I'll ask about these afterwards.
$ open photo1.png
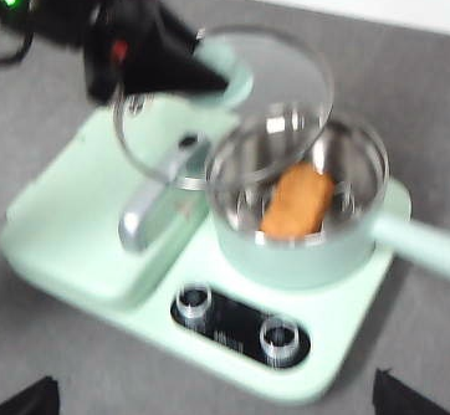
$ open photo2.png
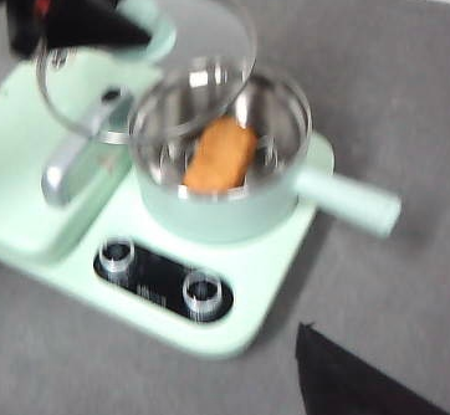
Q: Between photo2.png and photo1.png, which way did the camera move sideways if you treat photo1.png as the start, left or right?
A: right
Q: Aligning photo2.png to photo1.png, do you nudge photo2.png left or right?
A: right
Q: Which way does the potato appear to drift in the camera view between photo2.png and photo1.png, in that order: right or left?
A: right
